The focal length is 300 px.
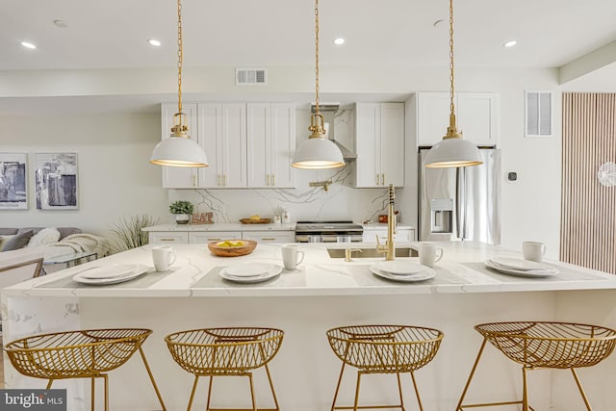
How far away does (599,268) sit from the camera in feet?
12.5

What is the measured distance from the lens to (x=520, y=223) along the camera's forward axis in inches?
139

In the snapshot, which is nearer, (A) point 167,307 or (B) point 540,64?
(A) point 167,307

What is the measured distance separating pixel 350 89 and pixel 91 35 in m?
2.56

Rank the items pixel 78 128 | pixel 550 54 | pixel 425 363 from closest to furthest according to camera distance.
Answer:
pixel 425 363 → pixel 550 54 → pixel 78 128

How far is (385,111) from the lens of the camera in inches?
144

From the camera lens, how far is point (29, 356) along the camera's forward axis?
1091 mm

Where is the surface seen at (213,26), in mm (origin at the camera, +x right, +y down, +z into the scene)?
(-832, -1570, 2598)

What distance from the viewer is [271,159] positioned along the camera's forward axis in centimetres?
368

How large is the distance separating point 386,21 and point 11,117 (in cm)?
527

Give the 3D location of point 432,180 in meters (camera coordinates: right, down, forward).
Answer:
(1.37, -0.28, 3.26)

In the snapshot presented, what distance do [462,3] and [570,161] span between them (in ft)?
9.27

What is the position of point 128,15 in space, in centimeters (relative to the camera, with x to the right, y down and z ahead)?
(-148, -157, 245)

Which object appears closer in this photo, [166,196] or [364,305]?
[364,305]

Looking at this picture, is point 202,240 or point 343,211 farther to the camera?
point 343,211

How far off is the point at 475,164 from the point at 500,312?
82 cm

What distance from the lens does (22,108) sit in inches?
153

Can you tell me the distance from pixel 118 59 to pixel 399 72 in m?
3.07

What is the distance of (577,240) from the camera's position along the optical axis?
383cm

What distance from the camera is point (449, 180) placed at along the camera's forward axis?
3.23m

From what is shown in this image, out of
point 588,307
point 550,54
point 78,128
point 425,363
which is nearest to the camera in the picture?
point 425,363

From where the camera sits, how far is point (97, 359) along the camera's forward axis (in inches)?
47.3

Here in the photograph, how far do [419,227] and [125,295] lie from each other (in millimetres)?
2947
